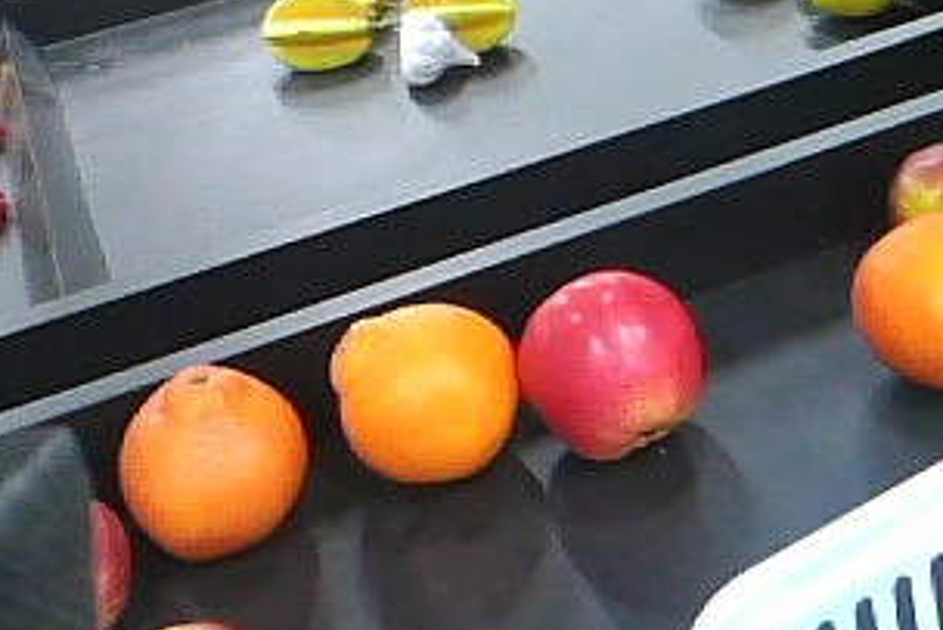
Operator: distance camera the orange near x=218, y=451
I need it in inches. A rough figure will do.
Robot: ~29 inches
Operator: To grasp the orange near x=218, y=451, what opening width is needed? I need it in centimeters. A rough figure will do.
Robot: ~9 centimeters
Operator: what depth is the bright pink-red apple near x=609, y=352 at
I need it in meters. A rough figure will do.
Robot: ~0.75 meters
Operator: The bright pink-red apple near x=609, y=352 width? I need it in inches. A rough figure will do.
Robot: ~4 inches
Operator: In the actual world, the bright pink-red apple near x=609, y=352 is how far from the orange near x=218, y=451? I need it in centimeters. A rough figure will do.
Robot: ~19 centimeters
